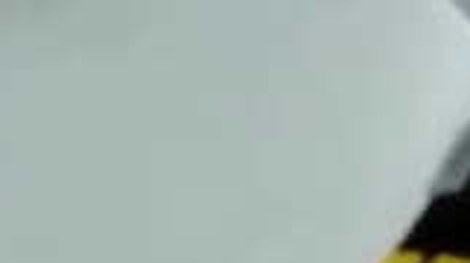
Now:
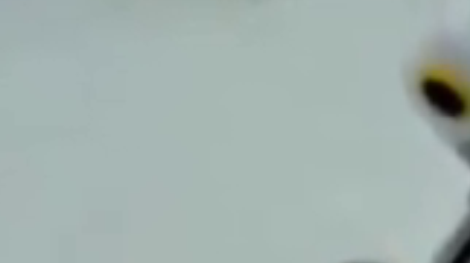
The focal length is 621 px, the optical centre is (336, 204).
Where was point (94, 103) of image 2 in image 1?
out of view
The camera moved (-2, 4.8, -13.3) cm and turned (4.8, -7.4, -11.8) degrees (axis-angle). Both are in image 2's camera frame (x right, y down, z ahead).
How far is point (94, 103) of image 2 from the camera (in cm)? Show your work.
Same point in image 1: out of view, so can't triangulate
Depth by eye ≈ 49.1 cm
